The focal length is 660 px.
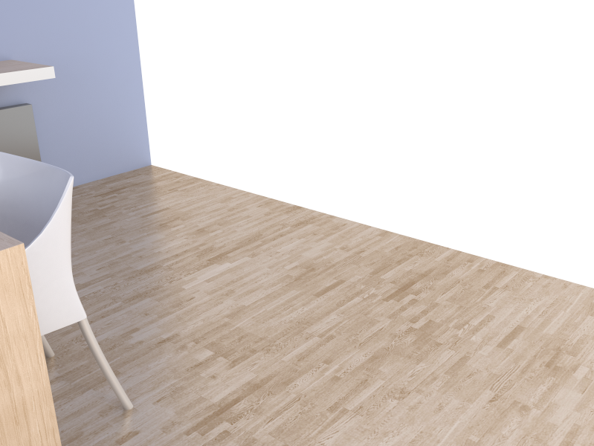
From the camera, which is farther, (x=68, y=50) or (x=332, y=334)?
(x=68, y=50)

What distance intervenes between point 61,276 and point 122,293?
103 cm

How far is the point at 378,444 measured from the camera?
1.95 m

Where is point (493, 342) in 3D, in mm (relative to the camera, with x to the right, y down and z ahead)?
(730, 444, 2447)

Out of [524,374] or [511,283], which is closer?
[524,374]

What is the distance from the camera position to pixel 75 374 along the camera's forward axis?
91.6 inches

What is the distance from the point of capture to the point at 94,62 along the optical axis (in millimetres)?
4201

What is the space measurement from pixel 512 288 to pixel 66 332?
185cm

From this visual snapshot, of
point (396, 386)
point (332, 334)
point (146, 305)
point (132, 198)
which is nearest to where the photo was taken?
point (396, 386)

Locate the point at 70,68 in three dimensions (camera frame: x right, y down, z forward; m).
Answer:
(-1.40, -0.96, 4.09)

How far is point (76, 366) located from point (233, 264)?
3.14 feet

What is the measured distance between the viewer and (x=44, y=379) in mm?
1716

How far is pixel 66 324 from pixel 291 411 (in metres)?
0.74

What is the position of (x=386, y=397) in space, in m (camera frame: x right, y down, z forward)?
(0.29, 0.57, 2.16)

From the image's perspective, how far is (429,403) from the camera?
2121 mm

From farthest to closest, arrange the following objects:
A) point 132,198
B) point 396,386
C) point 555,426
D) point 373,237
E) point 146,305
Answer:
point 132,198 > point 373,237 > point 146,305 > point 396,386 > point 555,426

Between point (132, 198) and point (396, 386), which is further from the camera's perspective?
point (132, 198)

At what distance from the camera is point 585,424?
201cm

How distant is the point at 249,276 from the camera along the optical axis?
3005 millimetres

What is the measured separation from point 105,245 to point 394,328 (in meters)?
1.61

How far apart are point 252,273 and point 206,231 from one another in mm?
590

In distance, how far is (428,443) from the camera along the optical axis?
1948 millimetres

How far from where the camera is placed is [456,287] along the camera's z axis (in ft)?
9.39
